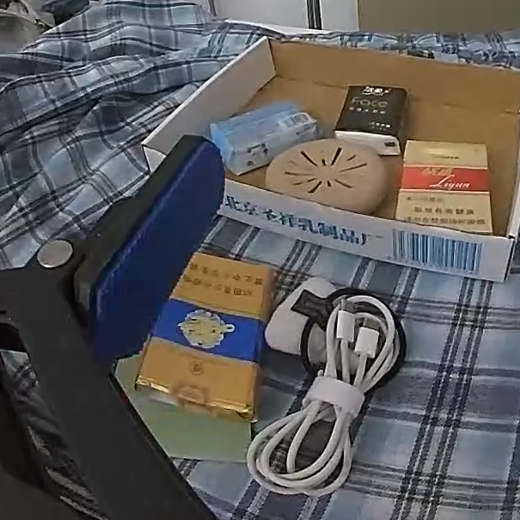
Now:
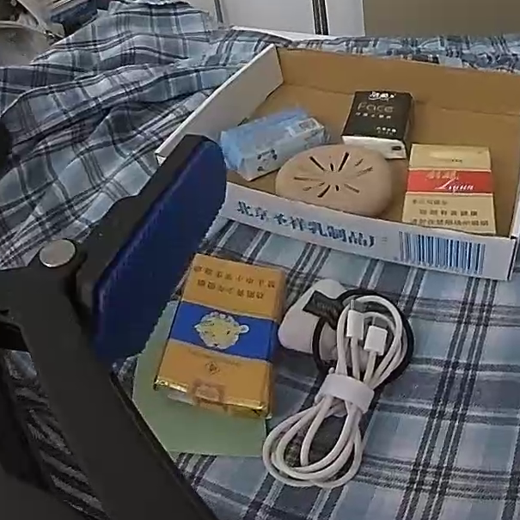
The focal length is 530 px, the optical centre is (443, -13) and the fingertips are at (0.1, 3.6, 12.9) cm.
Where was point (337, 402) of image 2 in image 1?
[326, 406]
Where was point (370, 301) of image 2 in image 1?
[361, 301]
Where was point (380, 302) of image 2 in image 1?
[372, 302]
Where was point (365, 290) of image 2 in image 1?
[356, 289]
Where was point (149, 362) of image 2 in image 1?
[132, 361]
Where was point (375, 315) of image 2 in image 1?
[366, 316]
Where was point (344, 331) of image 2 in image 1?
[334, 332]
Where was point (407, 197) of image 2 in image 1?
[402, 194]
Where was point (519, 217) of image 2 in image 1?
[517, 217]
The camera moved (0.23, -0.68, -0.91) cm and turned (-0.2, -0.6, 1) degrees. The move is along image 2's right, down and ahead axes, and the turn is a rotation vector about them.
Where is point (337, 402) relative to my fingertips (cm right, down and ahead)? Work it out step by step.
Same point in image 1: (326, 406)
Lens distortion: too large to triangulate
Estimated depth ≈ 18.2 cm
Right of the camera ≈ -4.8 cm
Down from the camera ≈ 18.9 cm
From the fingertips = (right, down, depth) - fingertips = (-4.8, 18.9, 18.2) - (0.1, 3.6, 12.9) = (-4.9, 15.3, 5.3) cm
If I closed now, would that point be between the fingertips? no
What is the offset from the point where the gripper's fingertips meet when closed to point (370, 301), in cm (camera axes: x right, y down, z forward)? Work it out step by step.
Same point in image 1: (361, 301)
Lens distortion: too large to triangulate
Estimated depth ≈ 23.7 cm
Right of the camera ≈ -3.8 cm
Down from the camera ≈ 16.2 cm
From the fingertips = (right, down, depth) - fingertips = (-3.8, 16.2, 23.7) - (0.1, 3.6, 12.9) = (-3.9, 12.6, 10.8) cm
If I closed now, would that point be between the fingertips? no
